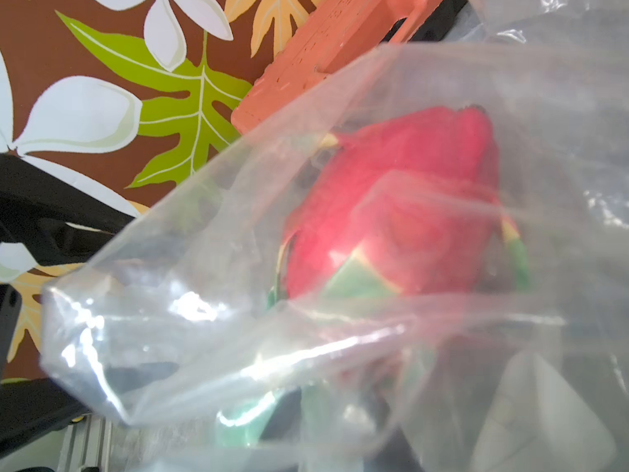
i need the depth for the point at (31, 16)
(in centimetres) Roughly 27.7 cm from the viewpoint.
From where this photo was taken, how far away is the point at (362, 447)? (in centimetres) It's roughly 11.0 cm from the lens.
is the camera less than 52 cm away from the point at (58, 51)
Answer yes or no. Yes.
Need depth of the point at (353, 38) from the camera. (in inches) Close to 10.0 in.
